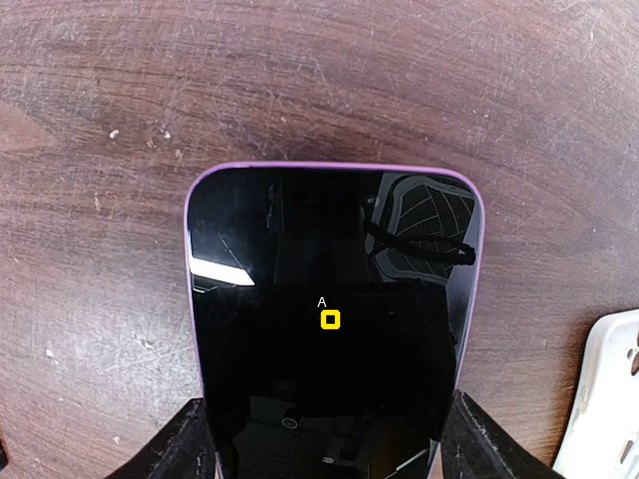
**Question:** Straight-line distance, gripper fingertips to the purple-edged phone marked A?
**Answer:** roughly 3.1cm

